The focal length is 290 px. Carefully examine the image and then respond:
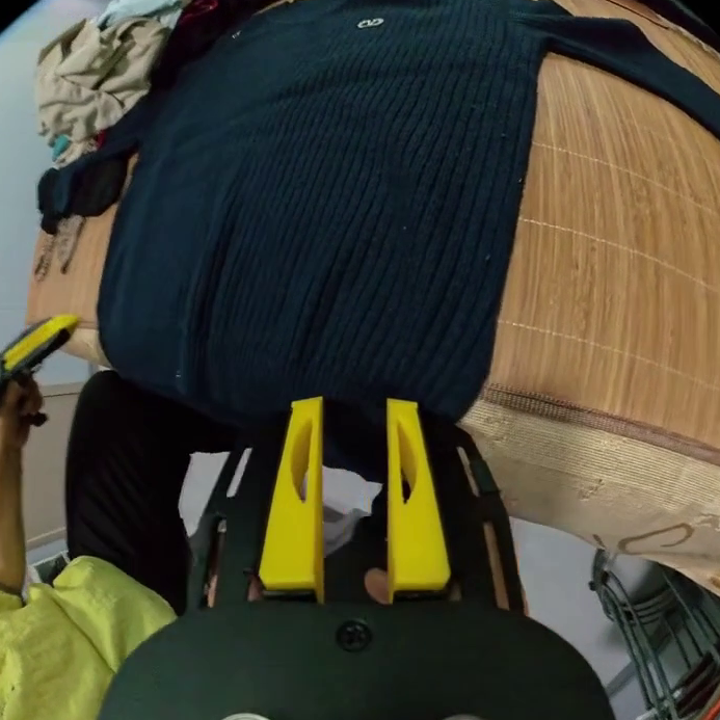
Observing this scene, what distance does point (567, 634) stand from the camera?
502 millimetres

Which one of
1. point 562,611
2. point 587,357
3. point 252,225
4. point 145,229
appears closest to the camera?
point 587,357

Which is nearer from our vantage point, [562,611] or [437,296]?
[437,296]

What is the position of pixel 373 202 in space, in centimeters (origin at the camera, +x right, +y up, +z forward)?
(1.0, 11.7, 20.0)

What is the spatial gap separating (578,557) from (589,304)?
883 mm

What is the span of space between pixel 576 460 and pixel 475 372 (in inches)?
3.45

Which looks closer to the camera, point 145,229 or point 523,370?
point 523,370

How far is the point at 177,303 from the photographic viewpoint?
0.881ft

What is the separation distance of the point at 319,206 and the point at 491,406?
19.4 cm

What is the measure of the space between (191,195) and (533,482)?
0.427 meters

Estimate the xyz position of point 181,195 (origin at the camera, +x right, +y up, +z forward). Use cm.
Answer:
(-21.2, 20.9, 28.7)

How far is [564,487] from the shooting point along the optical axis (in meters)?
0.148

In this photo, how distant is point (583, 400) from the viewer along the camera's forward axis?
14.4 centimetres

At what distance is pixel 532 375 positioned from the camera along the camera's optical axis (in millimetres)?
157

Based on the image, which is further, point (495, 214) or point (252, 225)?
point (252, 225)

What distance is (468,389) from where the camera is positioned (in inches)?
6.55

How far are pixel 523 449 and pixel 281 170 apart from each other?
29.6 centimetres

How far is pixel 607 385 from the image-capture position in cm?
13.9

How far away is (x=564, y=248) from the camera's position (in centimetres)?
15.6

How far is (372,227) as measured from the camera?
7.77 inches

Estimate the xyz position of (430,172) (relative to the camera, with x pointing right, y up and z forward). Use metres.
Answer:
(0.048, 0.133, 0.180)

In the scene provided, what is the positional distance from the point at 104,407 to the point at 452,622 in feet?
1.707

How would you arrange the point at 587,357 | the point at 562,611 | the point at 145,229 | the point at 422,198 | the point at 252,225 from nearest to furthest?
the point at 587,357
the point at 422,198
the point at 252,225
the point at 145,229
the point at 562,611
